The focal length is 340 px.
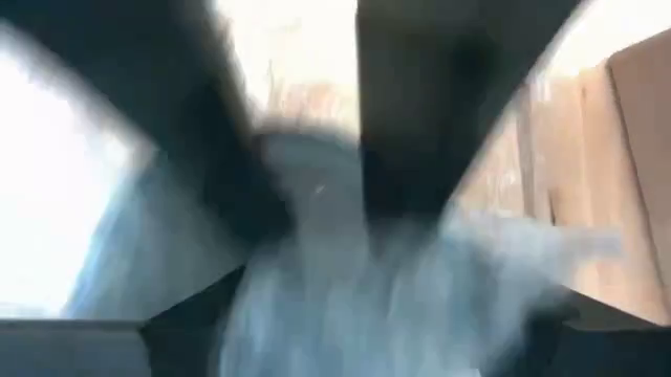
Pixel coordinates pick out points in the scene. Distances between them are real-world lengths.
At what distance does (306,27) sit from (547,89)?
14.8 centimetres

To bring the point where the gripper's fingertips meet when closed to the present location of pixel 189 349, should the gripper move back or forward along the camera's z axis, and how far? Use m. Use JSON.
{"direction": "back", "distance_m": 0.066}

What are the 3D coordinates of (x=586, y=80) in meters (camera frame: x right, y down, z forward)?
(0.154, -0.068, 0.206)

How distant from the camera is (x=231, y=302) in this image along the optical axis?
6.3cm

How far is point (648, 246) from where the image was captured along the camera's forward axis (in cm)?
19.9

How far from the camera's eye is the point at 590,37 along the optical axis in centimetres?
21.0

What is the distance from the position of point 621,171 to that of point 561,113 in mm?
50

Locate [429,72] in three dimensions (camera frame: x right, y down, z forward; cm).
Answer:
(1.8, -2.2, 6.4)

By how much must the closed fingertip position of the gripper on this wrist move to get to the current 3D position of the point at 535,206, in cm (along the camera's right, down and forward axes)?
(10.5, -0.9, 8.6)

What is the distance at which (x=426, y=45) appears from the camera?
6.0cm

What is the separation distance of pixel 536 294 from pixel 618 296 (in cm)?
18.8

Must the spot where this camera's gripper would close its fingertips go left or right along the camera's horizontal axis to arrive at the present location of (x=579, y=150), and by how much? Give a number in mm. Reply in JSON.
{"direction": "right", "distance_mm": 136}

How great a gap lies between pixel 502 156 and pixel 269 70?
0.456ft

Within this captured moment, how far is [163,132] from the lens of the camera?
6.6 centimetres

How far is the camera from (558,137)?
0.659ft

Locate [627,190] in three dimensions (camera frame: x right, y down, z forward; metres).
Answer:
(0.175, 0.000, 0.201)

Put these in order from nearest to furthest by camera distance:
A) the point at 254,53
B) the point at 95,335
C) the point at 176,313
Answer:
the point at 95,335 < the point at 176,313 < the point at 254,53

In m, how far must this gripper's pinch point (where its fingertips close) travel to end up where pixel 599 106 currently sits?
0.192

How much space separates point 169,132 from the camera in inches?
2.62

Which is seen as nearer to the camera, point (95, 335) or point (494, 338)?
point (95, 335)

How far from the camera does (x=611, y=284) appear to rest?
0.651 feet

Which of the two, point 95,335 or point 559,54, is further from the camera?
point 559,54

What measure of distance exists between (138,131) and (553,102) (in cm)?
22.2

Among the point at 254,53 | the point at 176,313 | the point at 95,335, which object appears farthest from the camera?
the point at 254,53

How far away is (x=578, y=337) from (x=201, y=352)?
58 millimetres

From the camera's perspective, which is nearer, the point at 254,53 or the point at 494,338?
the point at 494,338

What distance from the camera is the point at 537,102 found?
0.661 feet
